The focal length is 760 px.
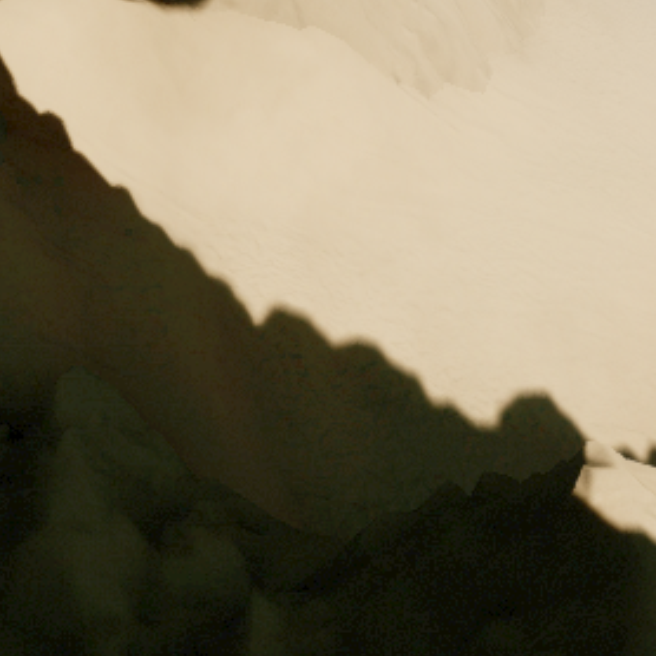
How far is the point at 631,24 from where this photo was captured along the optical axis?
42.0 metres

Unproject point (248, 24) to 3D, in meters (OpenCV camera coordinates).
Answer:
(-2.38, -9.32, 21.94)

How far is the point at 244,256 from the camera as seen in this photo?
22.1 meters

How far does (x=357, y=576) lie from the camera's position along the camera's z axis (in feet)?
35.8

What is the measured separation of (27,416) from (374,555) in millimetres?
6892

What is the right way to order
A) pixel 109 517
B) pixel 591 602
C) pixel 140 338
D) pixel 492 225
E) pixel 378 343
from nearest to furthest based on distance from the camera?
pixel 591 602 < pixel 109 517 < pixel 140 338 < pixel 378 343 < pixel 492 225

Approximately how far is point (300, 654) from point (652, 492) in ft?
15.5

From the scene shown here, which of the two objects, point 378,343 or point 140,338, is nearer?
point 140,338

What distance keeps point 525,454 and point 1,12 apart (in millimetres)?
20078

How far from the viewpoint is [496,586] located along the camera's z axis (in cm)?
1020

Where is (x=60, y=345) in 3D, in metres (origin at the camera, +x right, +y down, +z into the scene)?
(-5.69, 0.37, 15.69)

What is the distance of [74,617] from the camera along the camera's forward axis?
35.9 ft

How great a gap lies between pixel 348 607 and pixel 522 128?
2503 cm

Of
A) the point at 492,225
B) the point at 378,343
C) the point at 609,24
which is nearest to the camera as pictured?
the point at 378,343

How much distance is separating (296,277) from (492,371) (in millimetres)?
7488

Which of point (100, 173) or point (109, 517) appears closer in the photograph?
point (109, 517)

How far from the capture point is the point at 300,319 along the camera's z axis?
22668 millimetres

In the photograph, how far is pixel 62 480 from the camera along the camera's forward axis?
39.3 ft

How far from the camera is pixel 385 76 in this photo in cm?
2586

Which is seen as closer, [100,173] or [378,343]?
[100,173]

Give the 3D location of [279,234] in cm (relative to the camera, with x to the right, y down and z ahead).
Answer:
(-154, -293, 2326)

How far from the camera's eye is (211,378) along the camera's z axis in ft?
63.2

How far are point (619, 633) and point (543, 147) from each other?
83.1ft
